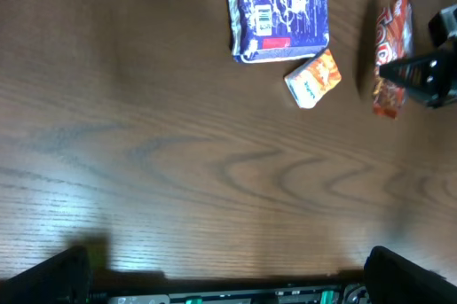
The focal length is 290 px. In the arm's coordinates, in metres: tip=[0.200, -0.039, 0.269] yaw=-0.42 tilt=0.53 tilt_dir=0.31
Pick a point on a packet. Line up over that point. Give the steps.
Packet: pixel (280, 27)
Where the gripper would land: (132, 163)
Offset right in the picture ≈ 0.169 m
Offset up in the picture ≈ 0.165 m
Picture right, in the arm's axes = (cos(yaw), sin(yaw)) = (cos(-0.42), sin(-0.42)) = (0.913, -0.408)
Picture up, in the arm's axes = (-sin(yaw), cos(yaw)) = (0.408, 0.913)
Move = offset right * picture right + offset up * picture up = 0.169 * (0.913, -0.408) + 0.165 * (0.408, 0.913) = (0.222, 0.082) m
Goal = tip + move = (0.200, -0.039) + (0.222, 0.082) = (0.422, 0.043) m
Length of the move = sqrt(0.222^2 + 0.082^2) = 0.237 m
Lined up before the move (within 0.02 m)? 0.237 >= 0.02, so no
